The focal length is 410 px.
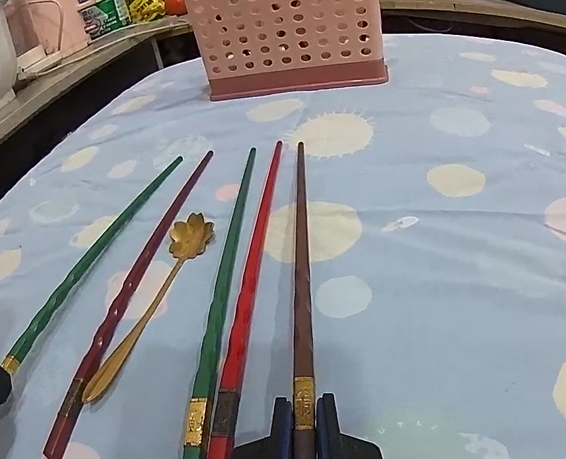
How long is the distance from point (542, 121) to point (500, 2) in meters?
0.667

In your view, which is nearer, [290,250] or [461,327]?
[461,327]

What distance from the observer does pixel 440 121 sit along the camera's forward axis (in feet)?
0.944

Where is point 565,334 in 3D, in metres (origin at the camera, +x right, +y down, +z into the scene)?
(0.115, 0.037, 0.134)

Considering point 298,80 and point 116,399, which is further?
point 298,80

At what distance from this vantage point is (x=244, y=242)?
21.7 cm

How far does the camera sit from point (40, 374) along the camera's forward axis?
0.172 metres

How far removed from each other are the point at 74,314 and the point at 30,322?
0.120 feet

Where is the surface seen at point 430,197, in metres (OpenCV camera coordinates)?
(0.081, -0.020, 0.218)

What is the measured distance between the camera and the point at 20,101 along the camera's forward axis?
469 millimetres

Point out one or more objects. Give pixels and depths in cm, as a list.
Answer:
- brown chopstick (300,289): 17.0 cm

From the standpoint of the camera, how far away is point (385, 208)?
0.217 metres

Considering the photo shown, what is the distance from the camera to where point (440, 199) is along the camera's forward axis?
0.215m

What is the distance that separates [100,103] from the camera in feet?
2.463

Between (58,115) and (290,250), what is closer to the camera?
(290,250)

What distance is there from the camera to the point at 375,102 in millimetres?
332

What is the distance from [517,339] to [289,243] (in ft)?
0.390

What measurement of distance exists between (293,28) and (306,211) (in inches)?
8.96
